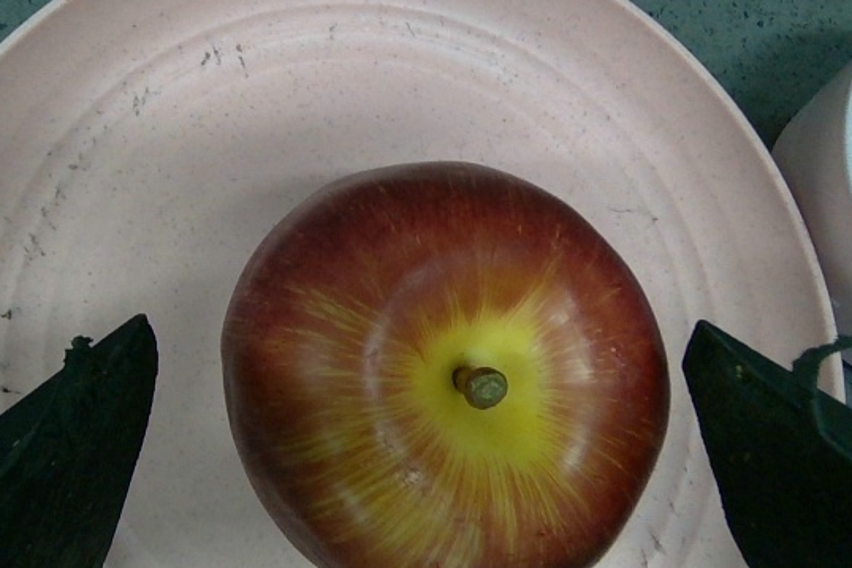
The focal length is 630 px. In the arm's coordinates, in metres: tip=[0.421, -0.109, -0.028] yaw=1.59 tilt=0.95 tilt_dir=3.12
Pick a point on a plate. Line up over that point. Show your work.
Plate: pixel (100, 177)
Going straight down, the gripper lands at: (419, 342)
Offset right in the image ~ -0.073 m
Offset up in the image ~ 0.053 m
Image right, in the arm's axes = (cos(yaw), sin(yaw)) = (cos(1.59), sin(1.59)) = (-0.019, 1.000)
Image up, in the arm's axes = (-sin(yaw), cos(yaw)) = (-1.000, -0.019)
Move = offset right * image right + offset up * image up = -0.073 * (-0.019, 1.000) + 0.053 * (-1.000, -0.019) = (-0.052, -0.074) m
Goal = tip + move = (0.421, -0.109) + (-0.052, -0.074) = (0.369, -0.183) m
Length of the move = sqrt((-0.052)**2 + (-0.074)**2) = 0.090 m
Lined up before the move (within 0.02 m)? 0.090 >= 0.02, so no
